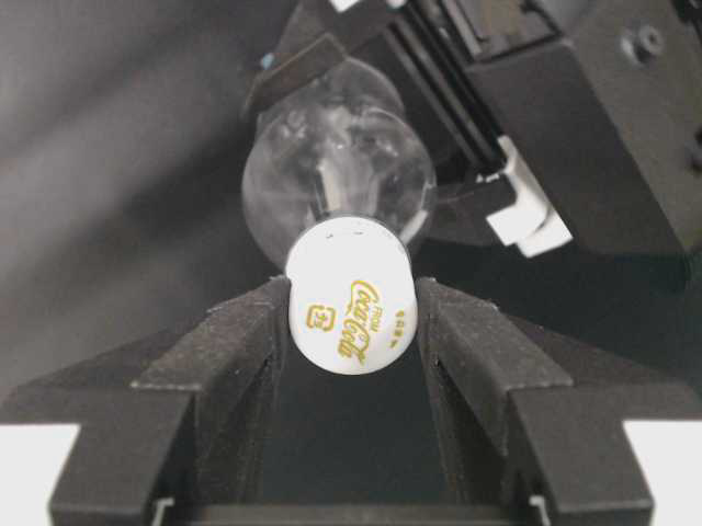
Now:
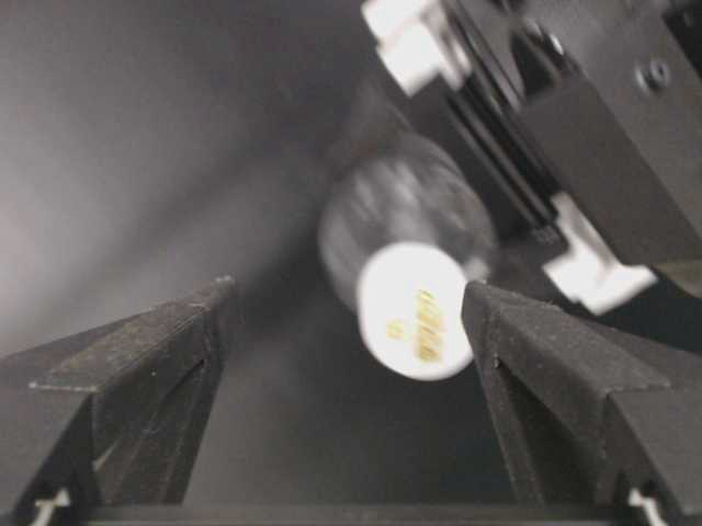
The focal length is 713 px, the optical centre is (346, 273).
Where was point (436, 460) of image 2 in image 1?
[355, 392]
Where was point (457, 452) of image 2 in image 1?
[378, 384]
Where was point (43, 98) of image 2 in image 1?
out of view
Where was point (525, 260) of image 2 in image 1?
[464, 203]
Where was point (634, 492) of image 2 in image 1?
on the gripper
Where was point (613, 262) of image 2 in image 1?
[556, 211]
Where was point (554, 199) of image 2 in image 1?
[502, 141]
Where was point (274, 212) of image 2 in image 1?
[191, 124]
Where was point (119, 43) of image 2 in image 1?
out of view
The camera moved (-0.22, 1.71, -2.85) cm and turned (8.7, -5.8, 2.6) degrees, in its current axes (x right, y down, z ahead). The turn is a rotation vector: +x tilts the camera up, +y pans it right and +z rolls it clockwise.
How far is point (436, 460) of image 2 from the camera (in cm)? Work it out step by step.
In image 1: (355, 392)
Lens distortion: small
With the camera's turn undone = (355, 392) rotated by (-8.7, 5.8, -2.6) degrees = (438, 506)
Parallax in y = 506 − 460 = 46 px
Pixels from centre = 506 − 273 = 233 px
Depth = (focal length × move down − pixels from centre × move ahead) / parallax = (713 × 1.71 − 233 × (-2.85)) / 46 = (1219.23 − (-664.05)) / 46 = 1883.28 / 46 = 40.9 cm
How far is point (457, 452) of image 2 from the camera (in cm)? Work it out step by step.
In image 1: (378, 384)
Lens distortion: small
With the camera's turn undone = (378, 384) rotated by (-8.7, 5.8, -2.6) degrees = (461, 497)
Parallax in y = 497 − 452 = 45 px
Pixels from centre = 497 − 273 = 224 px
Depth = (focal length × move down − pixels from centre × move ahead) / parallax = (713 × 1.71 − 224 × (-2.85)) / 45 = (1219.23 − (-638.4)) / 45 = 1857.63 / 45 = 41.3 cm
